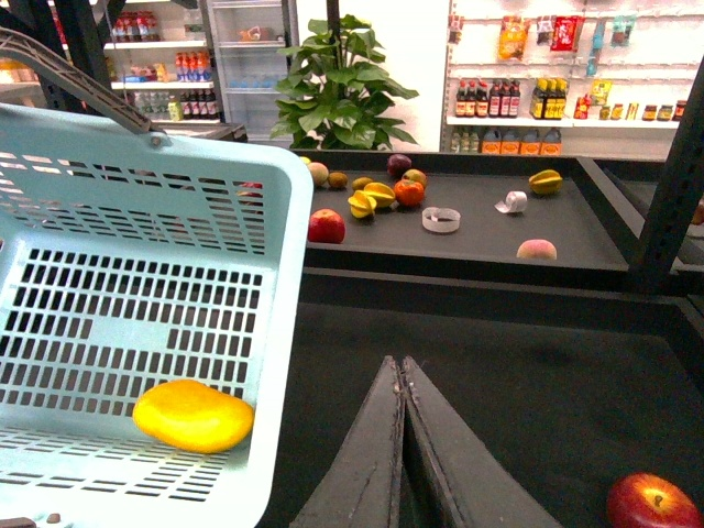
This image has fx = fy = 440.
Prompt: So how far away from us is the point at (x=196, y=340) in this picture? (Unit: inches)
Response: 20.0 inches.

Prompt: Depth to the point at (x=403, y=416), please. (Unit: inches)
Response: 3.2 inches.

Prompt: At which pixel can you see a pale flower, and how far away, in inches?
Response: I don't see a pale flower.

